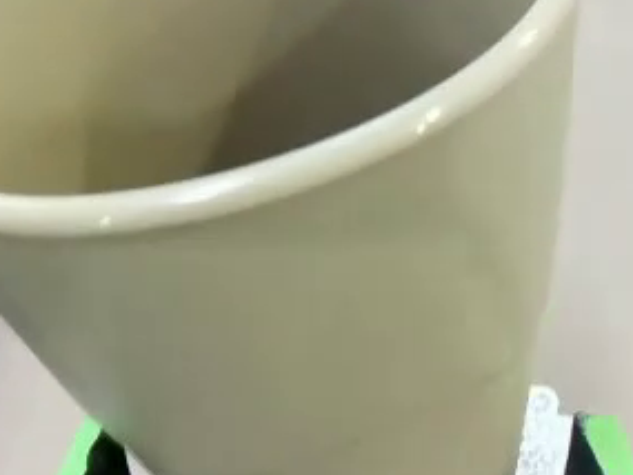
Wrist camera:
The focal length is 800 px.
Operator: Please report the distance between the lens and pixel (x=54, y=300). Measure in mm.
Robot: 68mm or so.
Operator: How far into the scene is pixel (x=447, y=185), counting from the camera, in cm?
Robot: 6.5cm, roughly.
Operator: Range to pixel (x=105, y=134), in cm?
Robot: Roughly 11.6cm.
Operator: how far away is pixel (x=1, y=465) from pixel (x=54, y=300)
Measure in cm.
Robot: About 19.6cm apart.
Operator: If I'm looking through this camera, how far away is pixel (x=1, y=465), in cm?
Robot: Around 23.5cm.
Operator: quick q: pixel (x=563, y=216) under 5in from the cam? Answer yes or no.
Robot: No.
